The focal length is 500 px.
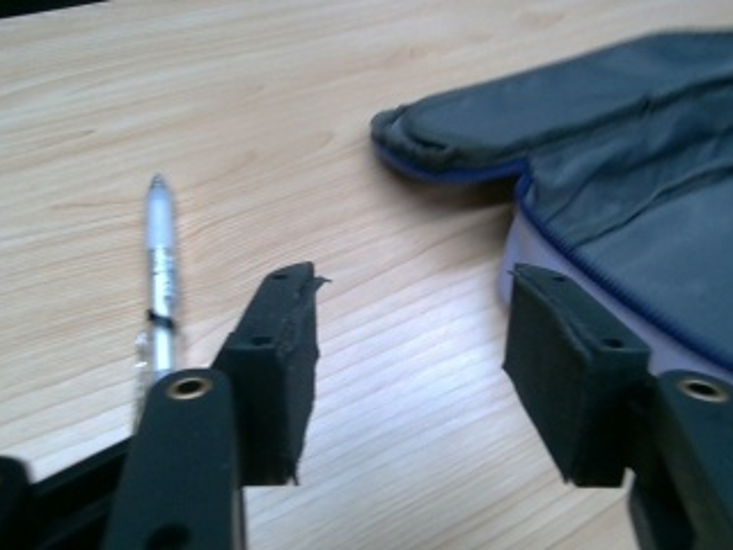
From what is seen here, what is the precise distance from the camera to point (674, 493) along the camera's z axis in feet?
0.210

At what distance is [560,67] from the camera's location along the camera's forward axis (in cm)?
28.5

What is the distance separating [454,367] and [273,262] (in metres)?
0.087

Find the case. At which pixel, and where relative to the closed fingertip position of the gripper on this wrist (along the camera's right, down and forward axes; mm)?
(683, 218), offset (128, -32, 100)

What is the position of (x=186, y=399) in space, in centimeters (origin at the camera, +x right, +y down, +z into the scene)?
(-2.4, 1.7, 6.7)

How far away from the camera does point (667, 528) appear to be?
63mm

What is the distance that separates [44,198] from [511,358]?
236 mm

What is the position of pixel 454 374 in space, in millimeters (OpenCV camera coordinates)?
(32, 36, 178)

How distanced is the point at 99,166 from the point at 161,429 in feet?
0.771

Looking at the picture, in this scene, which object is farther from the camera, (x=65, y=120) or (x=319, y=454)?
(x=65, y=120)

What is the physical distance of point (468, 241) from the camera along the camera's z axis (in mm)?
220

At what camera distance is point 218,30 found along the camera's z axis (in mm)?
352

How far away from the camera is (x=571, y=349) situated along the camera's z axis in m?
0.076

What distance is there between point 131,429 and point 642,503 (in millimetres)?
153

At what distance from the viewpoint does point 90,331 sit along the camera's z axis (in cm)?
18.9

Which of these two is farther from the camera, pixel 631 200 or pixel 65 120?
pixel 65 120

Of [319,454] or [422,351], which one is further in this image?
[422,351]

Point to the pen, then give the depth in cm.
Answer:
(154,280), 19.3 cm

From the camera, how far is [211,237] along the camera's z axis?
0.221 meters
